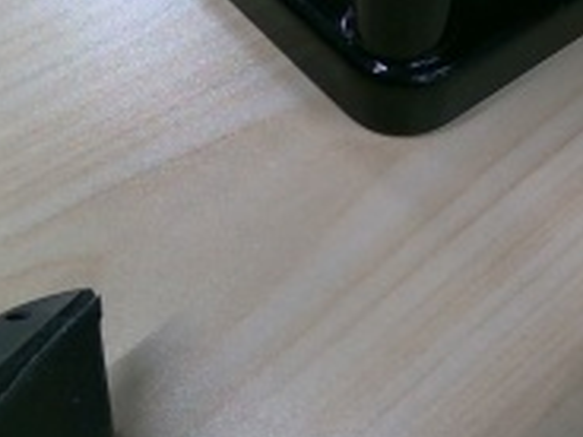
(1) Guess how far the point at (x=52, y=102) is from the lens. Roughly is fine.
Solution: Roughly 13 cm.
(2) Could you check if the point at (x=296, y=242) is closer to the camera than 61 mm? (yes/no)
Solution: No.
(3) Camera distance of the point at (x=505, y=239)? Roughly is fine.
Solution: Close to 11 cm.
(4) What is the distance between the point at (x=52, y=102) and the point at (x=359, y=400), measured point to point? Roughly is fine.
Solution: That's roughly 8 cm.
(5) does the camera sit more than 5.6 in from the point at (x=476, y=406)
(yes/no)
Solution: No.
